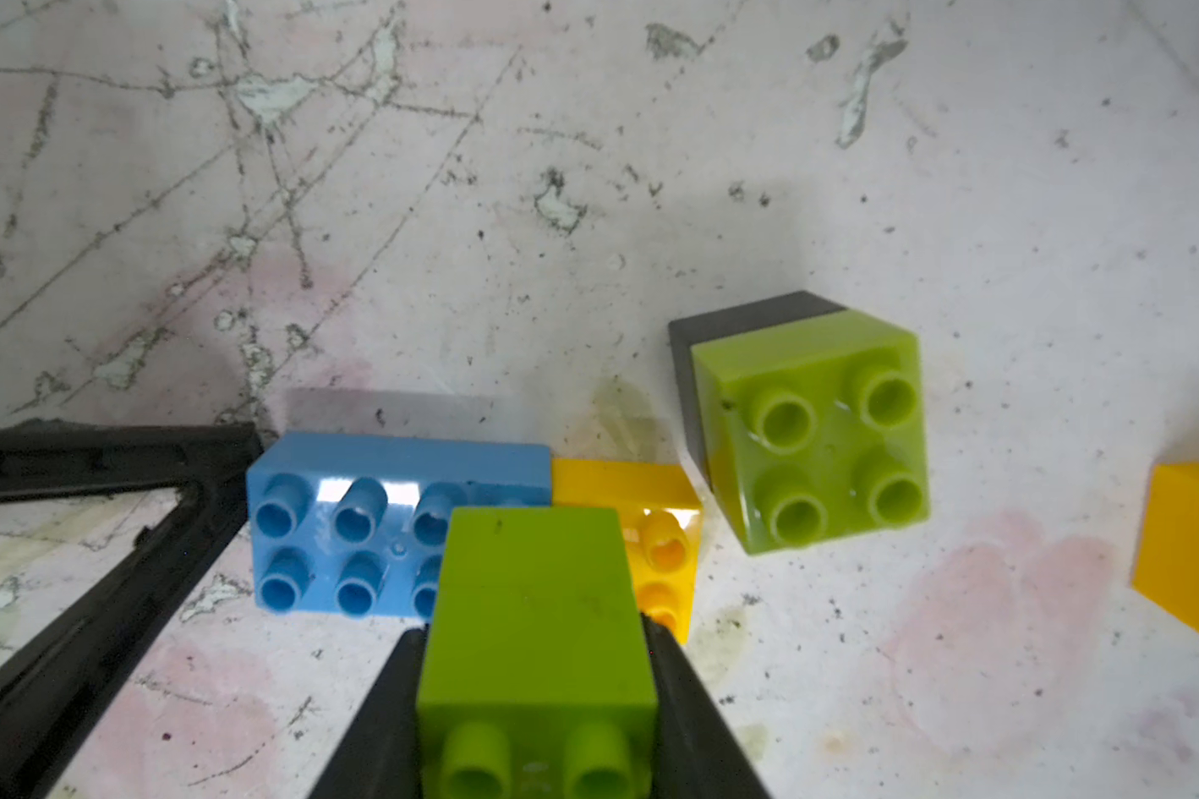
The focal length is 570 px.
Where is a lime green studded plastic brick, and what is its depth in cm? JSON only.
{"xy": [538, 707], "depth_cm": 7.6}
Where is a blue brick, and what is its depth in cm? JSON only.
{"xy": [352, 499], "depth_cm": 11.5}
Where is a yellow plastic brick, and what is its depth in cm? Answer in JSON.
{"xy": [645, 491], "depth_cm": 12.6}
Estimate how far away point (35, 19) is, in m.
0.118
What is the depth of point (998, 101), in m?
0.119
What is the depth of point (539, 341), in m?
0.131
